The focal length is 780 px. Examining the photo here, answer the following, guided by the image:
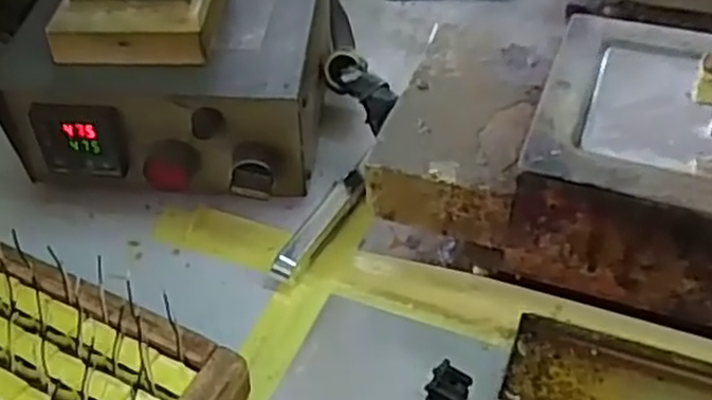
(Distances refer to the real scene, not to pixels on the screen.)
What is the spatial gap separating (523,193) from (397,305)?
97mm

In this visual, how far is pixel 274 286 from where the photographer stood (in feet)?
1.42

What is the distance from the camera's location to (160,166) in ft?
1.44

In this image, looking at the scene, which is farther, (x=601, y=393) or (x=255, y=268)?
(x=255, y=268)

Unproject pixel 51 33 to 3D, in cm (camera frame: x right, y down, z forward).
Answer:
(-16.2, -8.9, 40.1)

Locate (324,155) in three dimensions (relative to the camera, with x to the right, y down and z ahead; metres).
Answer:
(-0.021, -0.029, 0.507)

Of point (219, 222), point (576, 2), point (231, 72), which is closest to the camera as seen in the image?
point (231, 72)

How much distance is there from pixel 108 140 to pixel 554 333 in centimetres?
26.0

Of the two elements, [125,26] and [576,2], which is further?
[576,2]

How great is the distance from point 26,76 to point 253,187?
14.0 centimetres

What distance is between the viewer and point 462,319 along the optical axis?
0.41m

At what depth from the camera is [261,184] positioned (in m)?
0.43

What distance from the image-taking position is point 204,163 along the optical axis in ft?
1.46

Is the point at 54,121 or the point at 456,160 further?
the point at 54,121

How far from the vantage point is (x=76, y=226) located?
0.45 m

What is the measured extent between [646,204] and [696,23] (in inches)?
10.79

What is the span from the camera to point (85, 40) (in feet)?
1.32

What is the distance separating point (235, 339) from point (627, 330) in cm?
19.2

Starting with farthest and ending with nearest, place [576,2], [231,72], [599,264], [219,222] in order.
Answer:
[576,2], [219,222], [231,72], [599,264]

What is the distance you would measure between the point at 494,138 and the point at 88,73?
21.6cm

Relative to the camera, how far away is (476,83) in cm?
42.2

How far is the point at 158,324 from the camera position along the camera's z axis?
1.210ft

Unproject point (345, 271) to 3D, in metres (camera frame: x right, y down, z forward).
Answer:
(-0.007, 0.040, 0.439)
